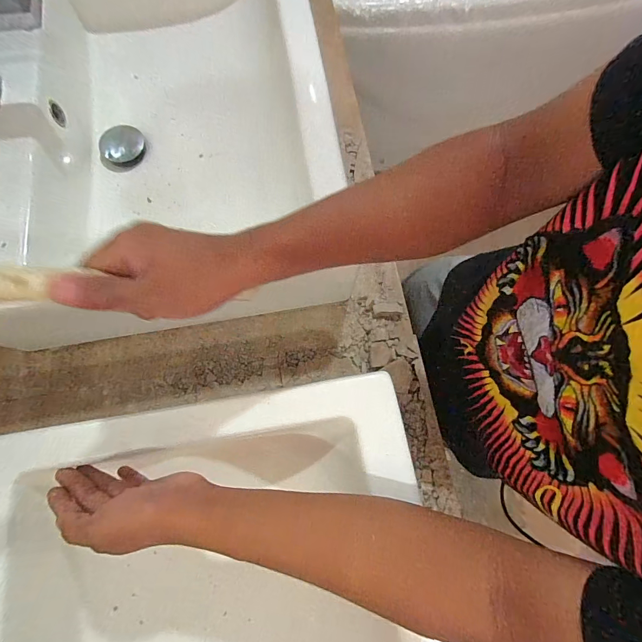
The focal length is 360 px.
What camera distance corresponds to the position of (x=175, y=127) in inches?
22.15

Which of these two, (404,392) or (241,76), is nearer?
(404,392)

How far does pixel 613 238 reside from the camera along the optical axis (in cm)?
21.4

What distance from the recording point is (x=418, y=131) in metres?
1.311

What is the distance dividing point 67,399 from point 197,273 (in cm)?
40.5

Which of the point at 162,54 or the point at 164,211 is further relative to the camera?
the point at 162,54

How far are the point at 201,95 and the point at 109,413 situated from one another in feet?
1.633

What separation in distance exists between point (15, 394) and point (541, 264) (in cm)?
64.8

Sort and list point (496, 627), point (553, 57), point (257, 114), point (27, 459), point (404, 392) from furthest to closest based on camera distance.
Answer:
point (553, 57) → point (257, 114) → point (404, 392) → point (27, 459) → point (496, 627)

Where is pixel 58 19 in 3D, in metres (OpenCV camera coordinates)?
(-0.426, -0.488, 0.581)

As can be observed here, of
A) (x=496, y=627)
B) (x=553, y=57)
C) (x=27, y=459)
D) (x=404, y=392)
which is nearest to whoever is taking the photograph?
(x=496, y=627)

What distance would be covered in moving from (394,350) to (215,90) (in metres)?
0.488

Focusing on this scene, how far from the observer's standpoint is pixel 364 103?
1193 mm

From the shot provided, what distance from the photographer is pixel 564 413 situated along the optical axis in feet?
0.873

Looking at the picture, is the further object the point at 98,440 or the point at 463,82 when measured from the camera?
the point at 463,82

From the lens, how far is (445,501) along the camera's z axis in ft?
1.481

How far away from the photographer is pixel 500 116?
125.6 cm

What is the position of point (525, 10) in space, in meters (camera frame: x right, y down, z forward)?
(0.564, -0.855, 0.987)

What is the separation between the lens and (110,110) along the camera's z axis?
577 mm

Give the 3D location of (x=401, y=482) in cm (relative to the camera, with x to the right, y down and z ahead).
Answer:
(7.1, 14.3, 31.6)

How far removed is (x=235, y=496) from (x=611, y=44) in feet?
5.262

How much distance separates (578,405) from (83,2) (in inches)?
33.98

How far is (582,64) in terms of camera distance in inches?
44.67
